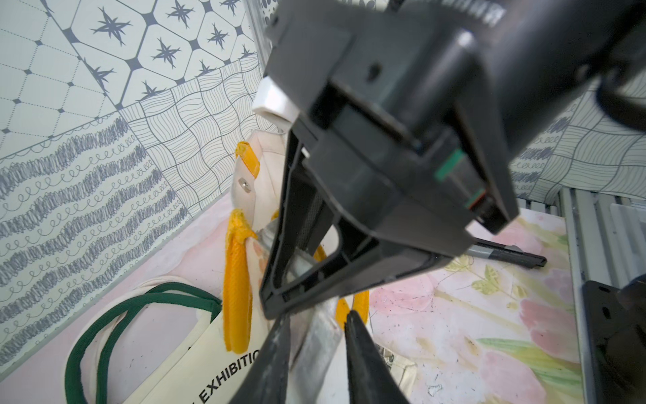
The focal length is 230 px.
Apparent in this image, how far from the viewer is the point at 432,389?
0.903ft

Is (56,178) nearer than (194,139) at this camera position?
Yes

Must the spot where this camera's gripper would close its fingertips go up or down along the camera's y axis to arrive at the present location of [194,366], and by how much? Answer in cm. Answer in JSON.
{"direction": "down", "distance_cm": 16.9}

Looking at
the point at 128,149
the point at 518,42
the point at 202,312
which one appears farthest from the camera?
the point at 128,149

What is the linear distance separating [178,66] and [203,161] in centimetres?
20.6

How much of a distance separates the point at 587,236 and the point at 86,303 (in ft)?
3.078

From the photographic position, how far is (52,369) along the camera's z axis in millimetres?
365

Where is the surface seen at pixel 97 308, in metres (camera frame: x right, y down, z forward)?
(-0.424, 0.201, 0.433)

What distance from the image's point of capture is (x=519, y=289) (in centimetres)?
33.9

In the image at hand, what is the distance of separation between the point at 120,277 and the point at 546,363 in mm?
748

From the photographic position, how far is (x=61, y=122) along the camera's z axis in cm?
37.6

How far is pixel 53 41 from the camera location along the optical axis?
1.146ft

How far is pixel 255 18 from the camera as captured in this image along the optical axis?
23.13 inches

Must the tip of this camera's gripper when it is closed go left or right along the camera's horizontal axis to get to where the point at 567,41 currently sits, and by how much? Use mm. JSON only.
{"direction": "right", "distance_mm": 51}

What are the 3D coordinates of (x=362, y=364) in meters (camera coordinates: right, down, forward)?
(0.013, 0.047, 0.068)

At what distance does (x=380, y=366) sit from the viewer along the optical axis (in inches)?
2.61

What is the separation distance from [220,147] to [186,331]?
419mm

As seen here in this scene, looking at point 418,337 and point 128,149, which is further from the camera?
point 128,149

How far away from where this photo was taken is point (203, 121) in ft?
1.856

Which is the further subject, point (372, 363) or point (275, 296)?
point (275, 296)

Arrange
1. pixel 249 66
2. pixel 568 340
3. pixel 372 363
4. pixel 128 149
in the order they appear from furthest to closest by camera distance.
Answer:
1. pixel 249 66
2. pixel 128 149
3. pixel 568 340
4. pixel 372 363

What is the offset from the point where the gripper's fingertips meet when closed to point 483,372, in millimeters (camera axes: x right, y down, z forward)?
(202, 153, 183)

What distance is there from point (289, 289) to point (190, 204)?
23.34 inches

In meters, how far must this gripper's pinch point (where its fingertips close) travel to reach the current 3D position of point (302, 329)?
0.009

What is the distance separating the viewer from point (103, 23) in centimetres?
38.8

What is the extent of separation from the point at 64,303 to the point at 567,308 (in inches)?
33.09

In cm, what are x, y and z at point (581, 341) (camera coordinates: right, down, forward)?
(33.1, 17.0, 28.5)
